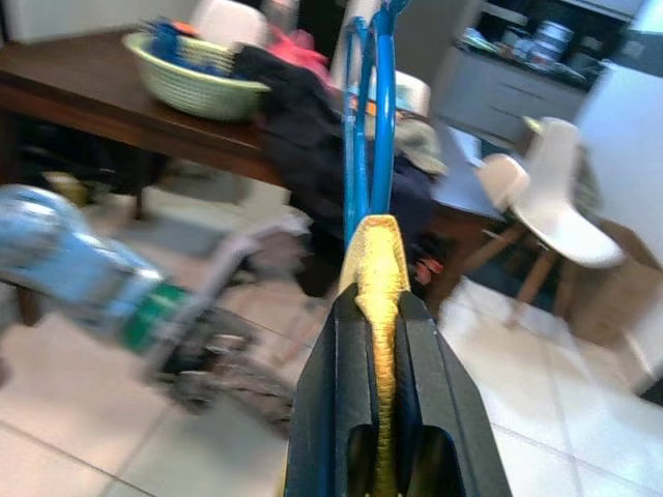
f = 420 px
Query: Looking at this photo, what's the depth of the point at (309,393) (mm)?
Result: 70 mm.
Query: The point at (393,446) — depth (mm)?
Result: 73 mm.
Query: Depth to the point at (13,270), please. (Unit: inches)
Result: 10.4 in.
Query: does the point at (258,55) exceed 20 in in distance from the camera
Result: Yes.
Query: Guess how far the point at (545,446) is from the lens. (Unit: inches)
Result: 43.0 in.
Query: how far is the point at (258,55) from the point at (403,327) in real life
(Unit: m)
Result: 0.789 m.
